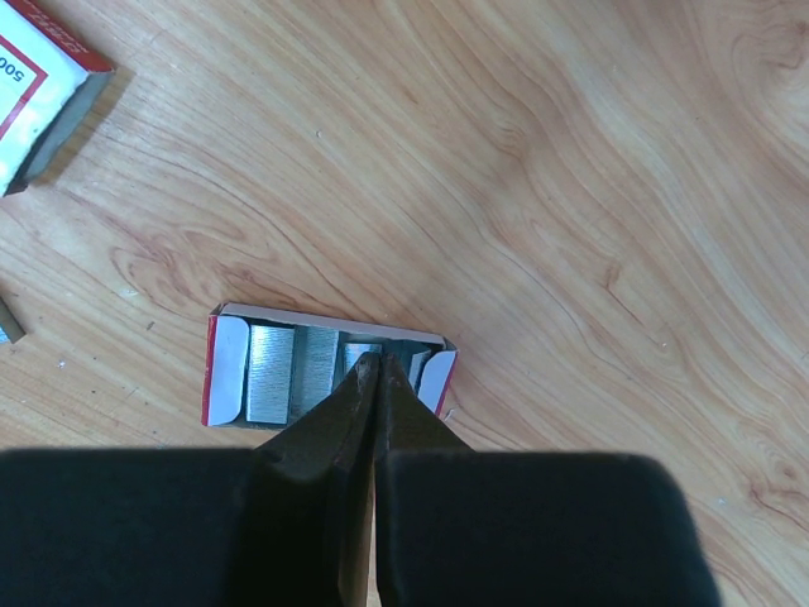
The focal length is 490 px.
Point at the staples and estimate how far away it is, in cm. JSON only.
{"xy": [268, 369], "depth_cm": 14.6}
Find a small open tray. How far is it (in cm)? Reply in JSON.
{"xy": [225, 367], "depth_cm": 14.3}
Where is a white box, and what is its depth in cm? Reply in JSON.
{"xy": [32, 89], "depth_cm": 10.7}
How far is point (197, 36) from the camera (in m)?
0.12
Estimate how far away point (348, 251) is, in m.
0.14
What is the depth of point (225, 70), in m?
0.12
